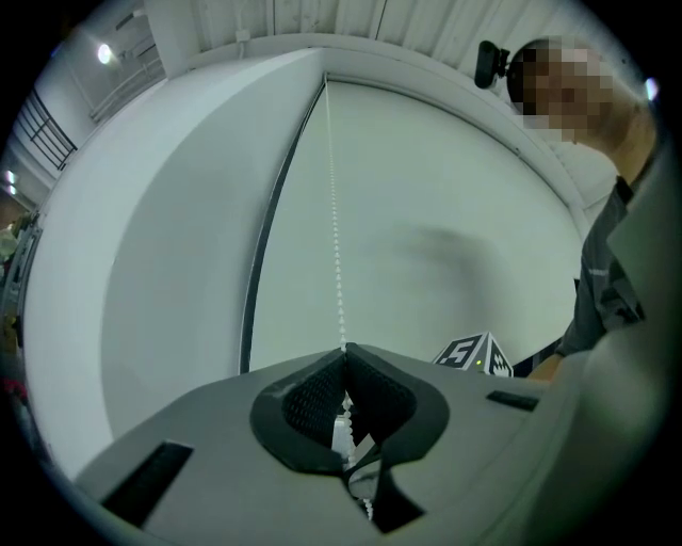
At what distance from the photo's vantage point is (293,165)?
0.347m

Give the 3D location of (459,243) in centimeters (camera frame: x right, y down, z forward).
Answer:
(28.7, -6.7, 33.2)

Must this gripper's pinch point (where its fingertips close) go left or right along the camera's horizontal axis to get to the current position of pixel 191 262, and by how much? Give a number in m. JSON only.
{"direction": "left", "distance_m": 0.183}

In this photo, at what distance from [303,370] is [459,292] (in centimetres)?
35.3

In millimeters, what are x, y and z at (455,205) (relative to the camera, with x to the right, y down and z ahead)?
(317, -183, 370)

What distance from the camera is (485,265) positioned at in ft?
1.073

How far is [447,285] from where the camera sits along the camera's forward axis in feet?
0.972

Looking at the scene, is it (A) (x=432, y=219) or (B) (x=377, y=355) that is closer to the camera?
(B) (x=377, y=355)

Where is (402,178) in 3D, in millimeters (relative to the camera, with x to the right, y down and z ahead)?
(160, -242, 369)

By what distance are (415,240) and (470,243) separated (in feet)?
0.566

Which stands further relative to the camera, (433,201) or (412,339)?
(433,201)

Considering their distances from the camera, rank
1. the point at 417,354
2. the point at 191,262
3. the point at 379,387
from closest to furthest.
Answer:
the point at 379,387 < the point at 191,262 < the point at 417,354

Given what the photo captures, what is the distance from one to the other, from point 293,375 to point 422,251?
1.066ft

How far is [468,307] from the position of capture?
0.946 feet

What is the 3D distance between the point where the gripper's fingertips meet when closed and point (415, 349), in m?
0.209

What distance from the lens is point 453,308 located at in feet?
0.931

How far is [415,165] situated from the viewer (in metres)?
0.396

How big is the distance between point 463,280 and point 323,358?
0.356 meters

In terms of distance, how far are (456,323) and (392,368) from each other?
0.298 m

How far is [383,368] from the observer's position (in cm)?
7.3

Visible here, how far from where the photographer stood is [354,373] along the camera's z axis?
0.089 metres

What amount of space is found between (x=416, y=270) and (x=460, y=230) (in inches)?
7.57

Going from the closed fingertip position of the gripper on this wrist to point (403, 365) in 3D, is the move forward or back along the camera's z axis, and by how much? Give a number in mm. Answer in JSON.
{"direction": "back", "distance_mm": 36}

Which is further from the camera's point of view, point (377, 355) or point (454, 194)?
point (454, 194)

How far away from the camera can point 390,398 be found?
0.062 meters

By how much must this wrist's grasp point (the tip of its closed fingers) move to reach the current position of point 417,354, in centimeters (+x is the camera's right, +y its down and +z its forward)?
(12.8, 9.6, 14.2)

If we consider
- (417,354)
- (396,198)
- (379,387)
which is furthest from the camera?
(396,198)
